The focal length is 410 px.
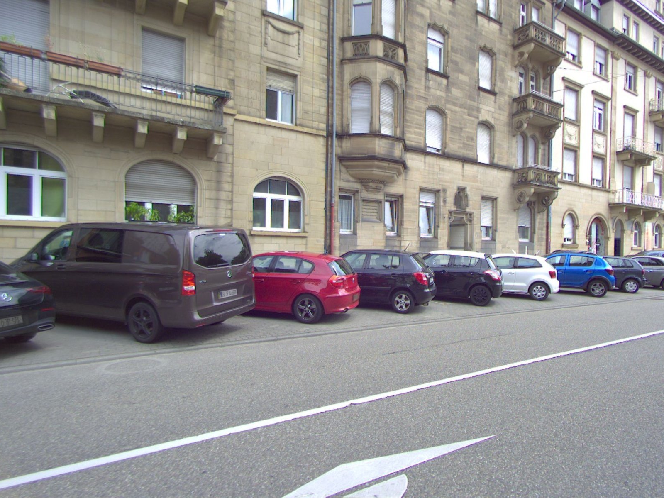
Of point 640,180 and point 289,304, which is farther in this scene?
point 640,180

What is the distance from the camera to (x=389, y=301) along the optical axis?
11.0 m

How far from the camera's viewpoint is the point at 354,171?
16128mm

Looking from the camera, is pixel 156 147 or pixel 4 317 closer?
pixel 4 317

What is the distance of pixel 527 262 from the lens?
1352cm

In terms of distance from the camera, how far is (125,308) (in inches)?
271

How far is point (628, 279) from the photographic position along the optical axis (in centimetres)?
1651

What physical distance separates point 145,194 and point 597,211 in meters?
27.3

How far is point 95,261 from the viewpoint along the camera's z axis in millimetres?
7028

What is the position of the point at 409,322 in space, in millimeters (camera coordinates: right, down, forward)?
(1643, 1492, 8535)

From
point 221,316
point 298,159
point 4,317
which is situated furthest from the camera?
point 298,159

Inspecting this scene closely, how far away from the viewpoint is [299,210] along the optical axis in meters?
15.4

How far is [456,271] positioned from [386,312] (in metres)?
3.47

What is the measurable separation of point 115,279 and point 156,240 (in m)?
1.16

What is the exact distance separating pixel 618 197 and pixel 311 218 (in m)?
22.8

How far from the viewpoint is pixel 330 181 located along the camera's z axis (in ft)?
51.5

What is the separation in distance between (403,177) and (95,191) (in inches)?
453

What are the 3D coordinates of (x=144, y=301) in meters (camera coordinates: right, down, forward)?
(-2.96, 0.81, 6.60)

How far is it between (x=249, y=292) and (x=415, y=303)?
4944mm

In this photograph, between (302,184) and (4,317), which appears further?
(302,184)

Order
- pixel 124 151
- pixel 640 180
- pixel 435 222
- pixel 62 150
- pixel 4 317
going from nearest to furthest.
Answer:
pixel 4 317 < pixel 62 150 < pixel 124 151 < pixel 435 222 < pixel 640 180

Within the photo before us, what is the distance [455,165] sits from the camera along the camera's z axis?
764 inches

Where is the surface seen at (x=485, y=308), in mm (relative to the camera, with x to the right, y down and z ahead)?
(4094, 1512, 10677)
